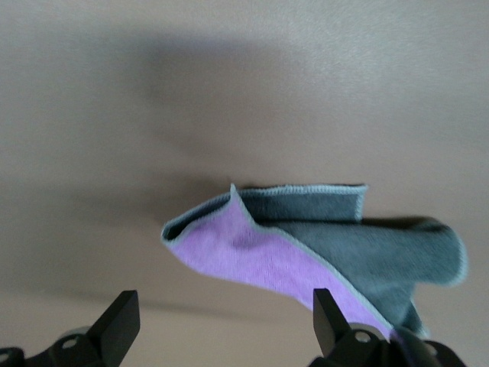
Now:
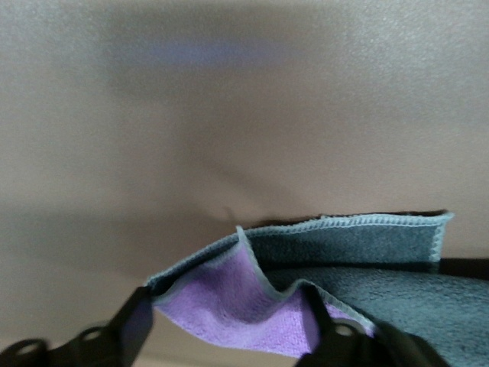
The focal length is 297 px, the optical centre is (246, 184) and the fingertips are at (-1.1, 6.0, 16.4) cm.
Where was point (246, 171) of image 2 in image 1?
[235, 151]
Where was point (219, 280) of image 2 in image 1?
[214, 225]
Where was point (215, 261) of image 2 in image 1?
[212, 212]
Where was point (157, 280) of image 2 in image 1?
[170, 226]
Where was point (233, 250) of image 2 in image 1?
[227, 203]
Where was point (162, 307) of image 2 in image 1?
[173, 248]
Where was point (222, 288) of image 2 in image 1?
[216, 230]
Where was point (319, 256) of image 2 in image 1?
[283, 213]
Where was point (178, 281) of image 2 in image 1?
[187, 227]
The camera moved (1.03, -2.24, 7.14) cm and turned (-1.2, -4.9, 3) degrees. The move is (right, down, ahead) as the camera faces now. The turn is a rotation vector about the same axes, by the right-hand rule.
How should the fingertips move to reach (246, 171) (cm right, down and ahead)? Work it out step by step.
In image 1: (235, 151)
Lens distortion: small
Corrected for the turn = (235, 151) rotated by (1.2, 4.9, -3) degrees = (259, 145)
Parallax in y = 145 − 171 = -26 px
Pixels from centre = 145 − 184 = -39 px
Depth = (focal length × move down − pixels from centre × move ahead) / parallax = (297 × (-2.24) − (-39) × 7.14) / (-26) = (-665.28 − (-278.46)) / (-26) = -386.82 / (-26) = 14.9 cm
Right of the camera = (x − centre x) × depth / focal length = (246 − 246) × 14.9 / 297 = 0.0 cm
Down from the camera = (y − centre y) × depth / focal length = (171 − 184) × 14.9 / 297 = -0.7 cm
From the fingertips = (right, down, depth) − fingertips = (0.0, -0.7, 14.9) − (-1.1, 6.0, 16.4) = (1.1, -6.7, -1.5) cm
If I closed now, would that point be between the fingertips? no
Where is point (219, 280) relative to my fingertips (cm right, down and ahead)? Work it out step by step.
In image 1: (214, 225)
Lens distortion: small
Corrected for the turn = (214, 225) rotated by (1.2, 4.9, -3) degrees = (242, 219)
Parallax in y = 219 − 280 = -61 px
Pixels from centre = 219 − 184 = 35 px
Depth = (focal length × move down − pixels from centre × move ahead) / parallax = (297 × (-2.24) − 35 × 7.14) / (-61) = (-665.28 − 249.9) / (-61) = -915.18 / (-61) = 15.0 cm
Right of the camera = (x − centre x) × depth / focal length = (219 − 246) × 15.0 / 297 = -1.4 cm
Down from the camera = (y − centre y) × depth / focal length = (280 − 184) × 15.0 / 297 = 4.8 cm
From the fingertips = (right, down, depth) − fingertips = (-1.4, 4.8, 15.0) − (-1.1, 6.0, 16.4) = (-0.3, -1.2, -1.4) cm
If I closed now, would that point be between the fingertips? maybe
